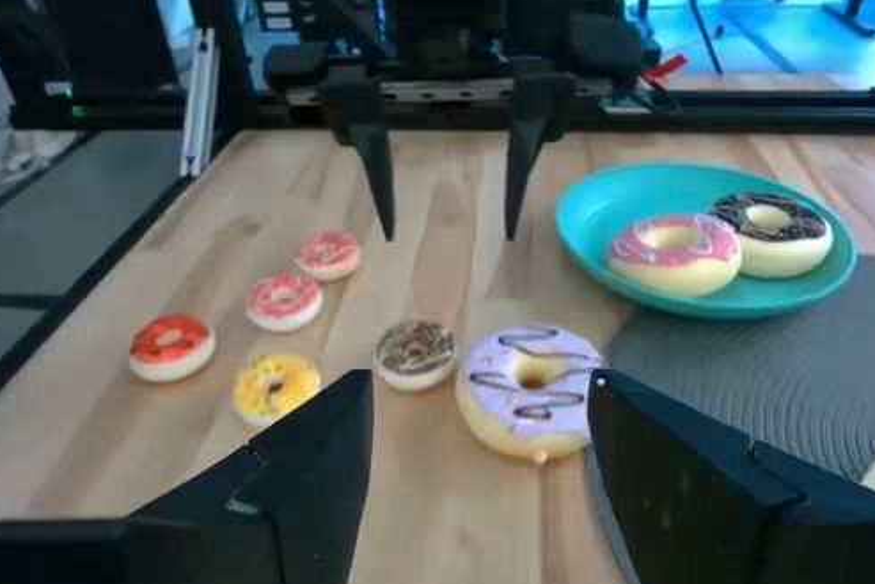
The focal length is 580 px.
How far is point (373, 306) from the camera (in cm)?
39.4
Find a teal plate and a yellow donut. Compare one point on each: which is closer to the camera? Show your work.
Teal plate: at (629, 192), depth ≈ 47.9 cm
Yellow donut: at (277, 382), depth ≈ 32.5 cm
Comparison: 32.5 < 47.9
Answer: yellow donut
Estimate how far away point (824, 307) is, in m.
0.37
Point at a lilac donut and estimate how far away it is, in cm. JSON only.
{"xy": [531, 364], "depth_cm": 31.6}
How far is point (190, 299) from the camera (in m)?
0.41
